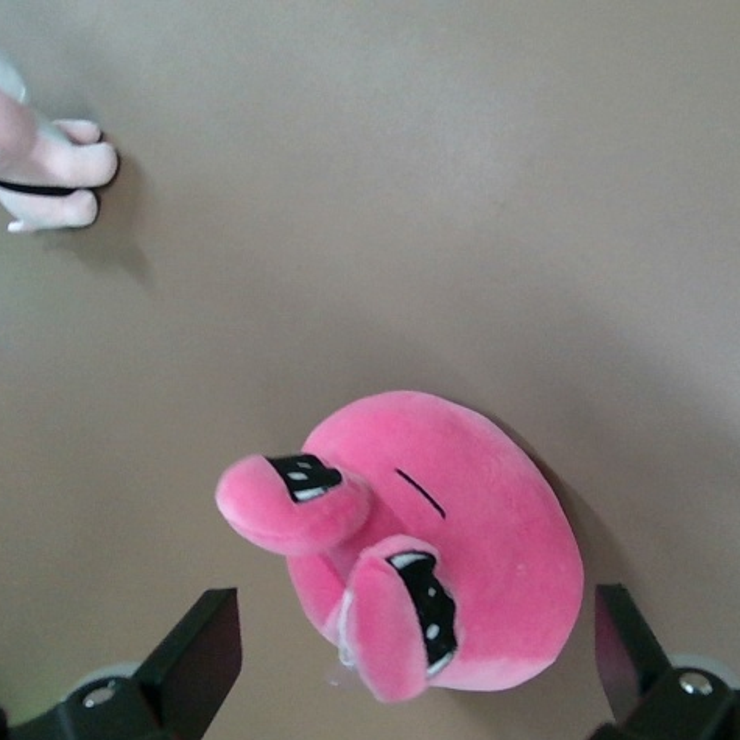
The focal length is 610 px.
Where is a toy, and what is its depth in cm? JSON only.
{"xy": [424, 536], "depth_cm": 27.4}
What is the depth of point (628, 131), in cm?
38.9
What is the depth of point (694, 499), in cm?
35.4
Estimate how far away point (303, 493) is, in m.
0.25
